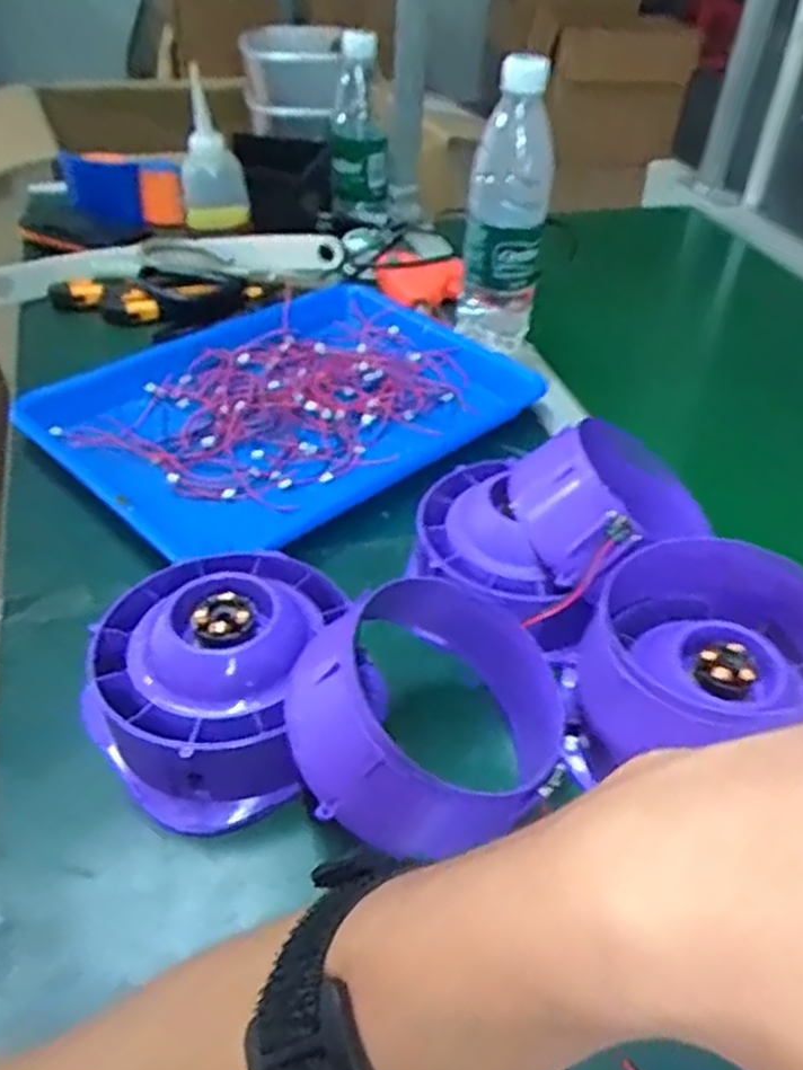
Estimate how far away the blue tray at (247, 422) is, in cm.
63.2
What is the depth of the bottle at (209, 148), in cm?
78.8
